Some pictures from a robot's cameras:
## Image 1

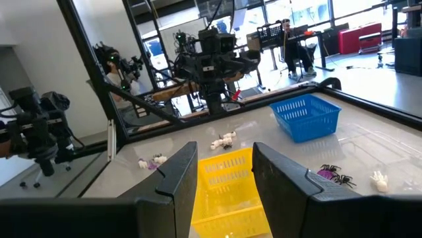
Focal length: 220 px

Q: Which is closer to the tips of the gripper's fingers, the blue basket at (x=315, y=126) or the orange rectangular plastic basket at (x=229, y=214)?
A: The orange rectangular plastic basket
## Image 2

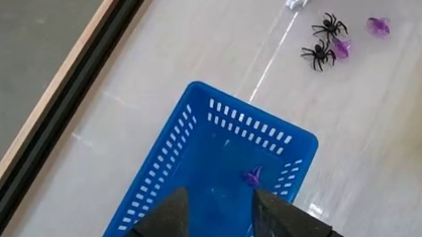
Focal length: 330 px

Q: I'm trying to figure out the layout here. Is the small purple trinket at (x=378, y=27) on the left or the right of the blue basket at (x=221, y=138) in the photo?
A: Right
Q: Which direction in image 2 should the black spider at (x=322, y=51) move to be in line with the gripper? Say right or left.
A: Left
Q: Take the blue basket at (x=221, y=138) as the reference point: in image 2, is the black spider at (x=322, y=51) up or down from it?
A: Up
